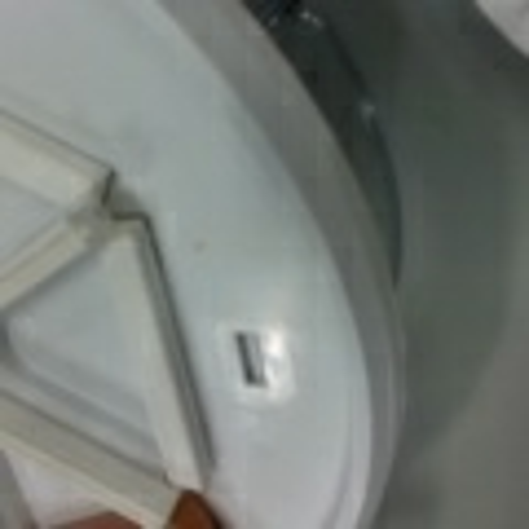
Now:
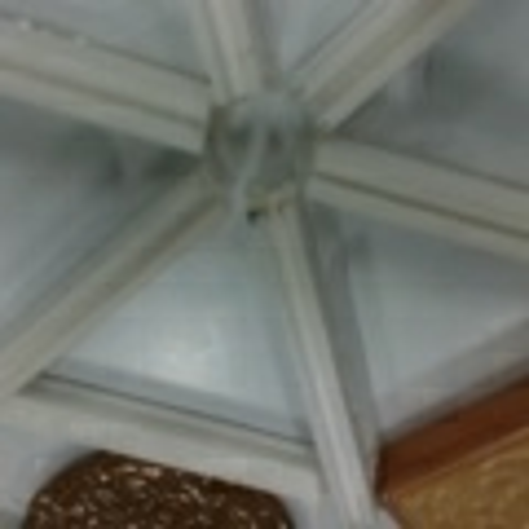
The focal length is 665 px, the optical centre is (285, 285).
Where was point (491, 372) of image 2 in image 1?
[80, 506]
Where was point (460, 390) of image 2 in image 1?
[68, 511]
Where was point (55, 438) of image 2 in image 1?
out of view
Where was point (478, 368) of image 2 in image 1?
[73, 501]
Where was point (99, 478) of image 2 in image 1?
out of view
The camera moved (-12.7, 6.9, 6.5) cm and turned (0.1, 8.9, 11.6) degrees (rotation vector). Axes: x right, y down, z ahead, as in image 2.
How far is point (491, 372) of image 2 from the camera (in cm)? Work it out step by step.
Same point in image 1: (80, 506)
Lens distortion: small
Without the rotation = (80, 506) rotated by (-0.1, -8.9, -11.6) degrees = (14, 570)
Parallax in x = 14 - 491 = -477 px
Pixels from centre = 14 - 285 = -271 px
Depth = (focal length * move right - pixels from centre * move ahead) / parallax = (665 * (-12.7) - (-271) * 6.5) / (-477) = (-8445.5 - (-1761.5)) / (-477) = -6684 / (-477) = 14.0 cm
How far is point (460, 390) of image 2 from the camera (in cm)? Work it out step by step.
Same point in image 1: (68, 511)
Lens distortion: small
Without the rotation = (68, 511) rotated by (-0.1, -8.9, -11.6) degrees = (2, 578)
Parallax in x = 2 - 460 = -458 px
Pixels from centre = 2 - 285 = -283 px
Depth = (focal length * move right - pixels from centre * move ahead) / parallax = (665 * (-12.7) - (-283) * 6.5) / (-458) = (-8445.5 - (-1839.5)) / (-458) = -6606 / (-458) = 14.4 cm
